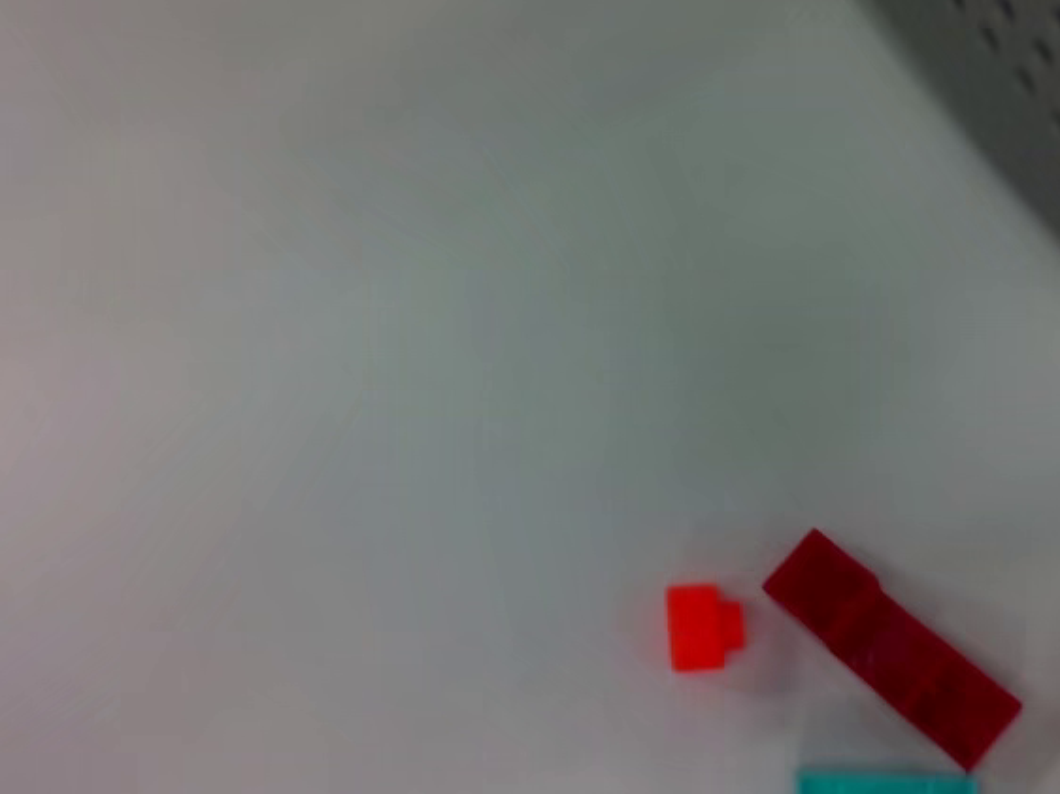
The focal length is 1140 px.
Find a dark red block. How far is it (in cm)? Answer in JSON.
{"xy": [891, 653], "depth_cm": 22.2}
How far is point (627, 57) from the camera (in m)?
0.26
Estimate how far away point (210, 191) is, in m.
0.25
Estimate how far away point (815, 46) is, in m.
0.25
